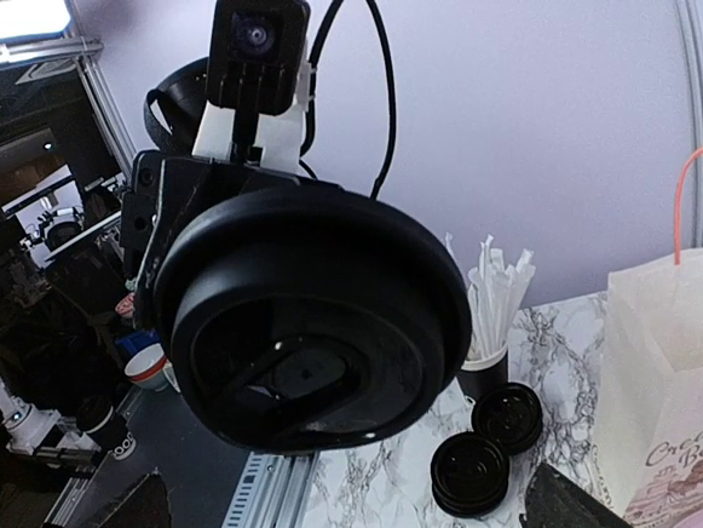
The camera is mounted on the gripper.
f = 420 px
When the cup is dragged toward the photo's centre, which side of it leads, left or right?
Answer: Left.
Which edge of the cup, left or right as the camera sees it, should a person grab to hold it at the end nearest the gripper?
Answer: Left.
